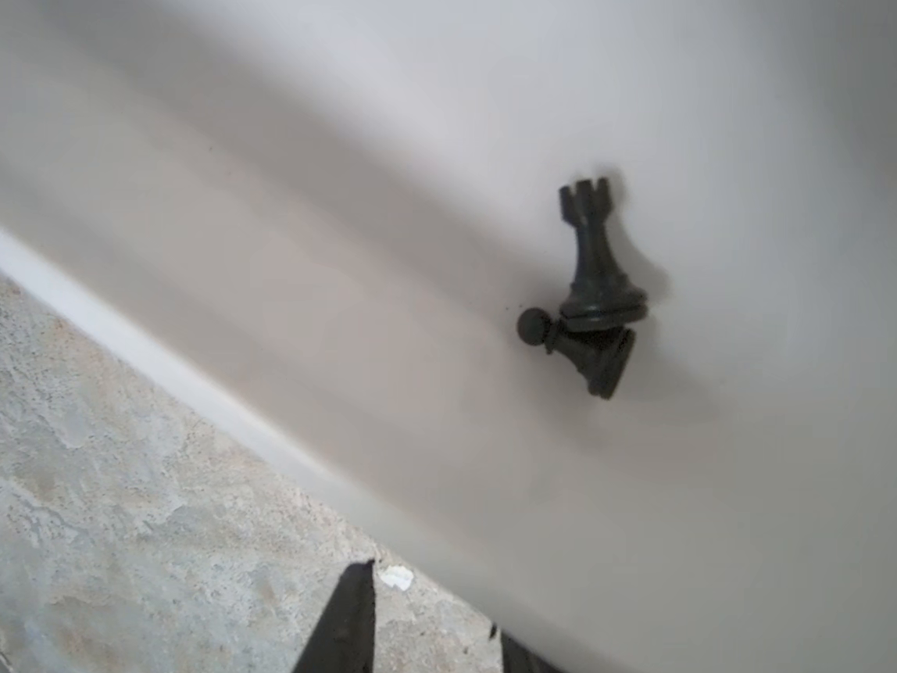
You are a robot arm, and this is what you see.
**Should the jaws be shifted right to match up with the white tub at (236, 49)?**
no

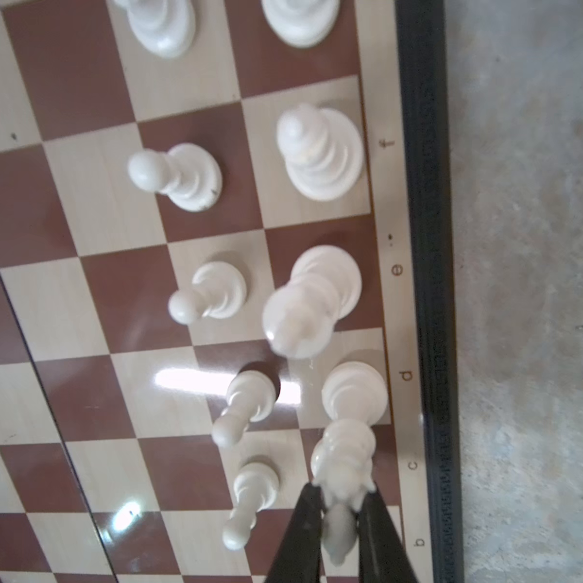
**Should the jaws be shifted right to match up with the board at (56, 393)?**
no

